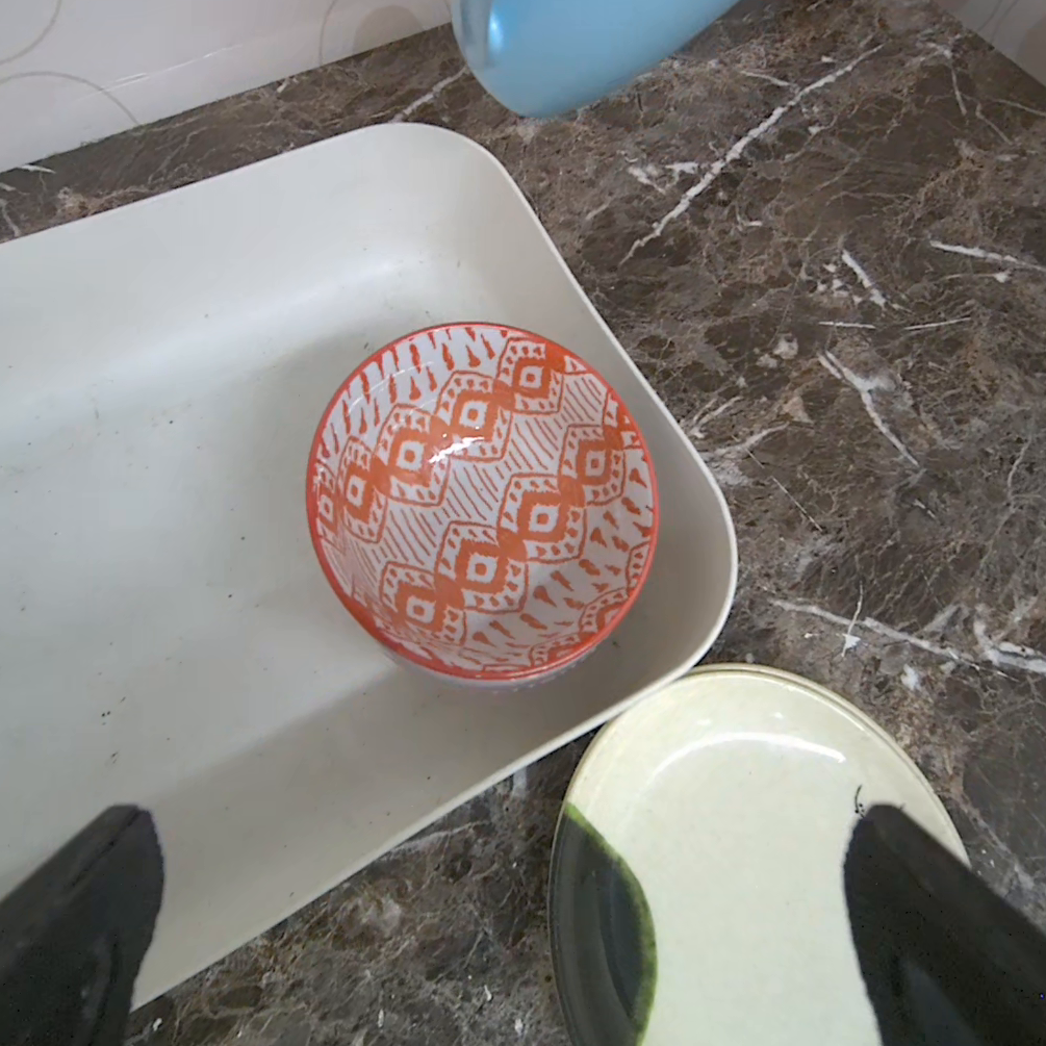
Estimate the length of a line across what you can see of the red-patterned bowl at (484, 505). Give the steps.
True size ≈ 11.7 cm
Edges: (353, 373), (611, 631)
Apparent size = sqrt((611 - 353)^2 + (631 - 373)^2) = 365 px
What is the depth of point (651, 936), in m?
0.242
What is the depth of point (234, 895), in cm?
24.9
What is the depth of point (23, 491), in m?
0.311
